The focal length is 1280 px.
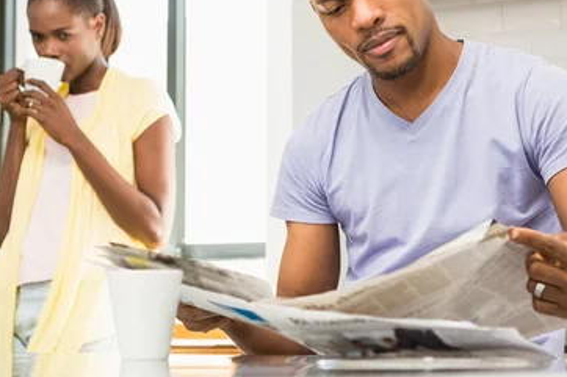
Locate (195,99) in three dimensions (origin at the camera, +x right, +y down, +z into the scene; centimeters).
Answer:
(-33, -33, 478)

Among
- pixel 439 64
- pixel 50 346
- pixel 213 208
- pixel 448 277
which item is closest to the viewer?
pixel 448 277

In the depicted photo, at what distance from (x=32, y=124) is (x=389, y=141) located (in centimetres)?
145

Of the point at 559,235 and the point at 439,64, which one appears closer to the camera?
the point at 559,235

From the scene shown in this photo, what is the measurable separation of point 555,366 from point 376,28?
80 cm

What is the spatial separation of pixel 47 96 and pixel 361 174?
125 cm

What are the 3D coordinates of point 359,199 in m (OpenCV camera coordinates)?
(0.10, 0.02, 1.76)

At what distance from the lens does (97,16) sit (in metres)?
3.00

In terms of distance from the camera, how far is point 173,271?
45.0 inches

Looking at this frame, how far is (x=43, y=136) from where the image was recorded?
2.90 m

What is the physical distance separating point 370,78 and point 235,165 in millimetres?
2879

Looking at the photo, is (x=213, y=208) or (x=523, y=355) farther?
(x=213, y=208)

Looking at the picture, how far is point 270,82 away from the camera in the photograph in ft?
9.27

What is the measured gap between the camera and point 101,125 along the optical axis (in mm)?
2845

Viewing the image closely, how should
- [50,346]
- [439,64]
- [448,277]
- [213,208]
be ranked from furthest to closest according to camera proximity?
1. [213,208]
2. [50,346]
3. [439,64]
4. [448,277]

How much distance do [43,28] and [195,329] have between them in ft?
5.60

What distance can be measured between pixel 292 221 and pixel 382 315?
2.59 ft

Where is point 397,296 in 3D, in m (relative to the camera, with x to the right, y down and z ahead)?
(0.09, 0.09, 1.02)

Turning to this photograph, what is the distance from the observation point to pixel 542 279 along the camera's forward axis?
110cm

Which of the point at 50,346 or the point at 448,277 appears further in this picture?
the point at 50,346

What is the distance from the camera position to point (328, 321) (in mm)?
946

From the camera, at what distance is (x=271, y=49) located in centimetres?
282

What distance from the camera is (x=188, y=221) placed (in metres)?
4.76
